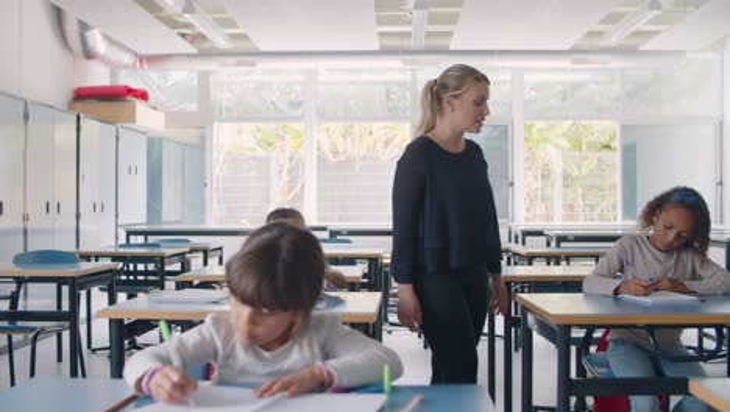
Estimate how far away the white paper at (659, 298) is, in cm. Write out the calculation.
Edge pixels: (622, 299), (697, 296)
True size: about 24.5 cm
Size in the image = sqrt((697 - 622)^2 + (299 - 296)^2) = 75 px
Focal length: about 770 px
Distance from the camera = focal length * true size / size in the image = 770 * 24.5 / 75 = 251.5 cm
